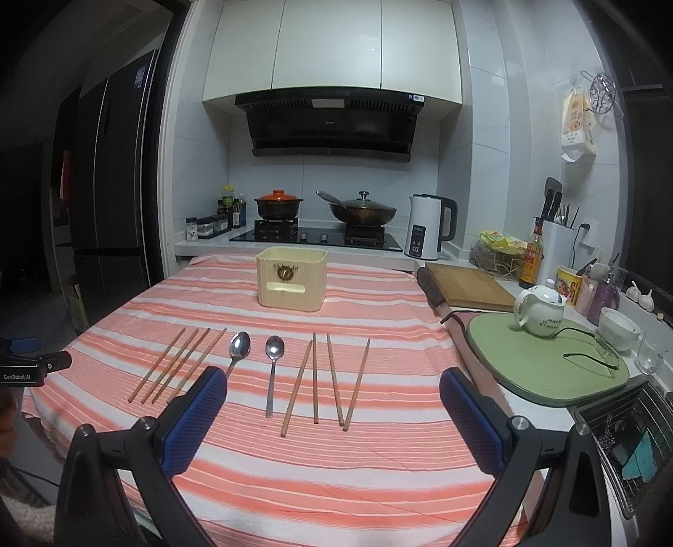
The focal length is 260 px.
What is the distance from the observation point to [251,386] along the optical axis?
37.3 cm

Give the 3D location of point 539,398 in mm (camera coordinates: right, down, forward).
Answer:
(286, 149, 248)

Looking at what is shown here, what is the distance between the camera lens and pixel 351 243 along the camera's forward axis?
1101mm

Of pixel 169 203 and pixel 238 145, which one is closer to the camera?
pixel 169 203

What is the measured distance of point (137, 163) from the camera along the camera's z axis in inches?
32.29

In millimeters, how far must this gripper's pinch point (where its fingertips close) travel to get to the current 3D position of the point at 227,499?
221

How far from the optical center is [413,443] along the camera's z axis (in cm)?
28.2

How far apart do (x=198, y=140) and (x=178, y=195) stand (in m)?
0.330

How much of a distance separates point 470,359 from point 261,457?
358mm

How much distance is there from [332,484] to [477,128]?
3.963ft

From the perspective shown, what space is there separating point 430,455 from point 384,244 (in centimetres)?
95.2

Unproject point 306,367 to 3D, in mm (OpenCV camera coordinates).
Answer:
(-45, 132, 431)

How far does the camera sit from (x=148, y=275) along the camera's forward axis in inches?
39.45

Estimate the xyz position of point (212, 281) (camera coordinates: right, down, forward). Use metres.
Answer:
(-0.381, -0.029, 0.765)

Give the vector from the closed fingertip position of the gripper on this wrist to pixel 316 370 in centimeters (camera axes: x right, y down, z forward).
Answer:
(-2.6, 9.9, 29.3)

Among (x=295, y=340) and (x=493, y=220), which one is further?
(x=493, y=220)

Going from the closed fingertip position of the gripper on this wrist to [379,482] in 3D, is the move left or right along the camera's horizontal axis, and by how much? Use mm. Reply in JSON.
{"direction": "right", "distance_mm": 53}

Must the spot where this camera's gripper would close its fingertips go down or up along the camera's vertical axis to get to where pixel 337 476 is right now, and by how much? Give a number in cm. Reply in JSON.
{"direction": "down", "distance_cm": 17.3}

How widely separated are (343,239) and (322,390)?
89.4 centimetres

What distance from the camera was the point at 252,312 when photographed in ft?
1.979

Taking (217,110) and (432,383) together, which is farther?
(217,110)

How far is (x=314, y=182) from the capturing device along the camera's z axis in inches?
55.97

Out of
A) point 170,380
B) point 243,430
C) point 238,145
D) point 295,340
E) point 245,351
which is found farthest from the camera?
point 238,145

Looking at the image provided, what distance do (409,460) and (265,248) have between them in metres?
0.895

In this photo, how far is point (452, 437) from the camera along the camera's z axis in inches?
11.12

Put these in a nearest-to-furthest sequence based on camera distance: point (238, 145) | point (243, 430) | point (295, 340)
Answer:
point (243, 430)
point (295, 340)
point (238, 145)

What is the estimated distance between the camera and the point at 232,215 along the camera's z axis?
54.77 inches
